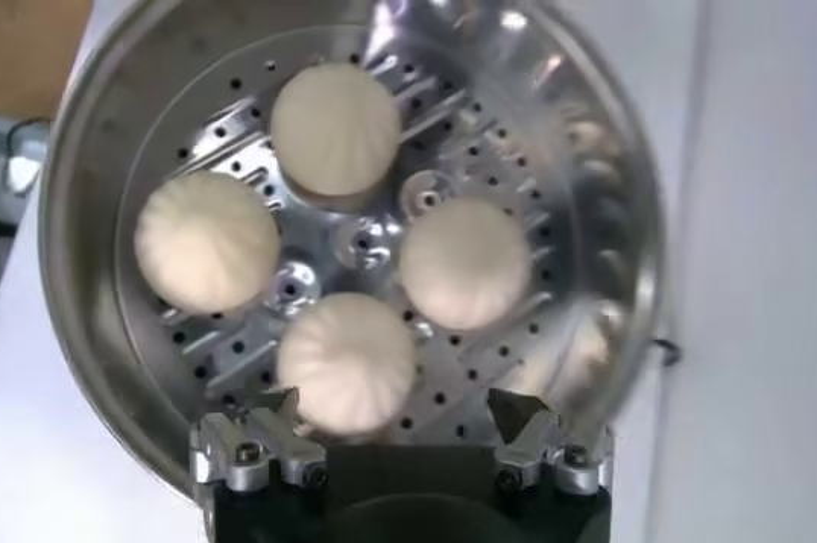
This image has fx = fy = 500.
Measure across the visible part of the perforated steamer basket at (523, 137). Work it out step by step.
Real span: about 29.5 cm
Edge pixels: (43, 261), (656, 185)
Span in pixels = sqrt((656 - 43)^2 + (261 - 185)^2) = 618 px
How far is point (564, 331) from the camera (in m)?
0.31
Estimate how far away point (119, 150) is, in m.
0.27
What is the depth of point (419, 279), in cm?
27.3
